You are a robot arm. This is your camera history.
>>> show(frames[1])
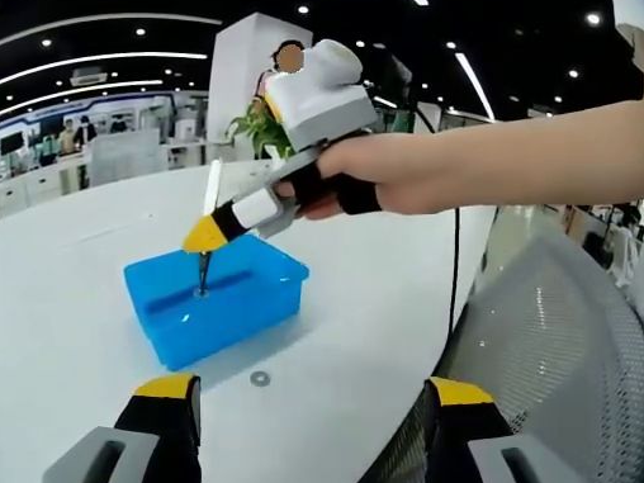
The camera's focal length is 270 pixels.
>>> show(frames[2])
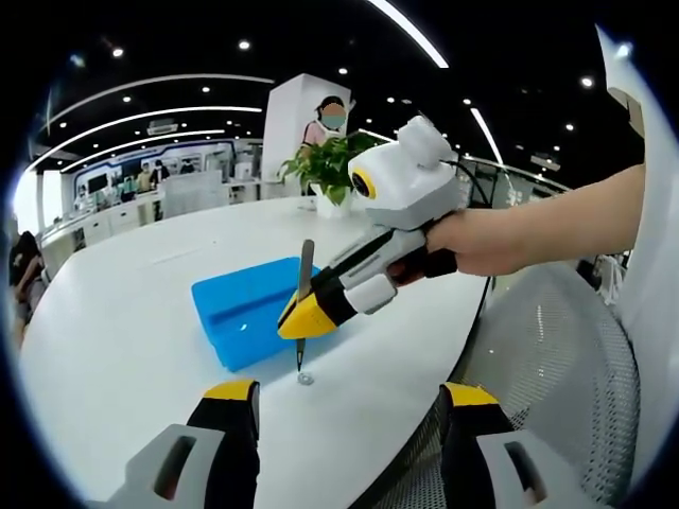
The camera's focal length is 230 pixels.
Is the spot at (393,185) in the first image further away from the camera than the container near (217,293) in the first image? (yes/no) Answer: no
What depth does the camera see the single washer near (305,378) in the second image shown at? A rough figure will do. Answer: Close to 205 mm.
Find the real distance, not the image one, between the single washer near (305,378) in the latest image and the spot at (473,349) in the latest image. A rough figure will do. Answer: roughly 215 mm
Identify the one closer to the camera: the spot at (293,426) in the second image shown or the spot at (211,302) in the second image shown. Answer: Should be the spot at (293,426) in the second image shown.
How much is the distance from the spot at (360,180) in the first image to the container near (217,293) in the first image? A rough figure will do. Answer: Approximately 209 mm.
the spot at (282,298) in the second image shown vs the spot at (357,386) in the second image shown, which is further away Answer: Farther: the spot at (282,298) in the second image shown
